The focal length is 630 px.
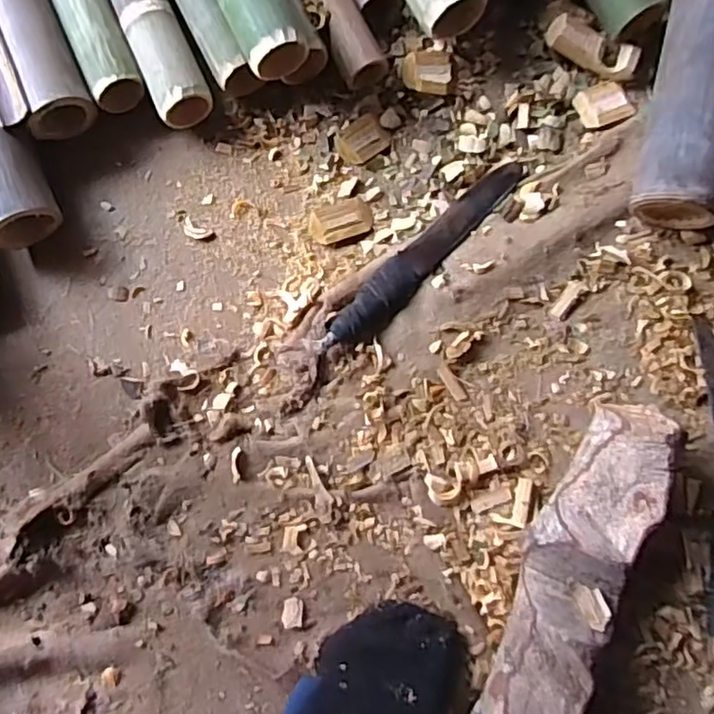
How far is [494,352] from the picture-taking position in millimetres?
631

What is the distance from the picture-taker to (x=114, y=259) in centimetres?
65.0

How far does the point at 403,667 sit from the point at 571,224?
43.5 cm

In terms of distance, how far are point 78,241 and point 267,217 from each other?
0.207 m

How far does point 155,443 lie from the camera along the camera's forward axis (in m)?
0.612

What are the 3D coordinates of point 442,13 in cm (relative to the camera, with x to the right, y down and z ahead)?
(8.3, -33.6, 60.4)

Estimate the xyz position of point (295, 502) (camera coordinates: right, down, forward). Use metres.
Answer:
(-0.060, 0.137, 0.612)

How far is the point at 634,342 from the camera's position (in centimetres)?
63.3

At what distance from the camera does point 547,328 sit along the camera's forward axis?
2.081ft

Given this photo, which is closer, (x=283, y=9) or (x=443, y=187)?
(x=283, y=9)

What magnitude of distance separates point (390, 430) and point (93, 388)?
30.5cm

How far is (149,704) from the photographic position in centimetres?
58.7

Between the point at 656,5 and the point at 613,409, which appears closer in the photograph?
the point at 613,409

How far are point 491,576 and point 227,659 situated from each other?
9.96 inches

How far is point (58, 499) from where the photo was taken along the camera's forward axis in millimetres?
595

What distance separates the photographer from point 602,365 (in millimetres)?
631

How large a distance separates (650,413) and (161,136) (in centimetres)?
55.9

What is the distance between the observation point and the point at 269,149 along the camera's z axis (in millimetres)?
665

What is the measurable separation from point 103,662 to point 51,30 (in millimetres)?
639

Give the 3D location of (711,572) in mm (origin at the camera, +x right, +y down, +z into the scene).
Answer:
(303, 183, 591)
